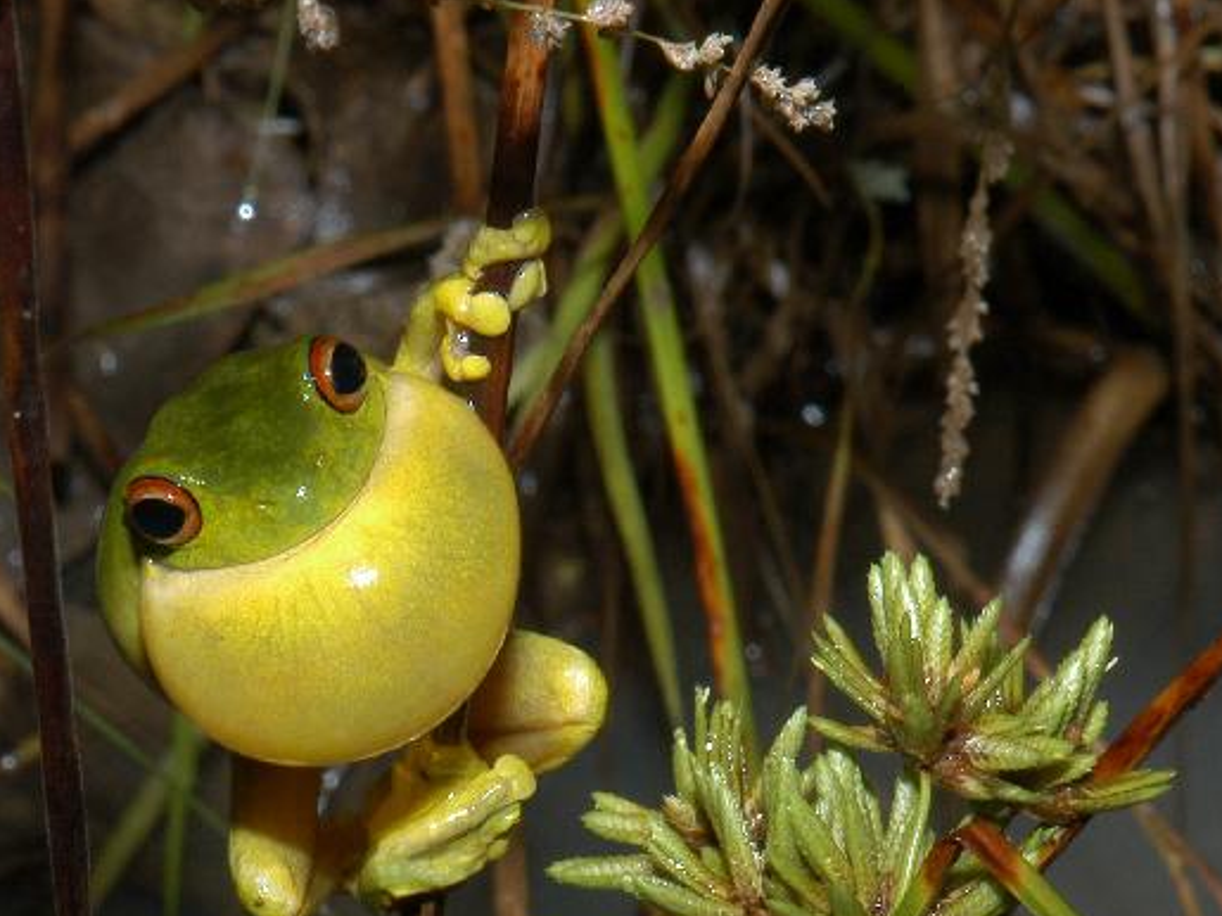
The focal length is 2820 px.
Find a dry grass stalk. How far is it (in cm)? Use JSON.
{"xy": [966, 323], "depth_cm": 16.0}
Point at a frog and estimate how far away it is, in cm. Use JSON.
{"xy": [347, 596], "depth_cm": 12.0}
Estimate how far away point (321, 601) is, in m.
0.121
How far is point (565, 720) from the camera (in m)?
0.141
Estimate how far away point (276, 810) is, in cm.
13.9
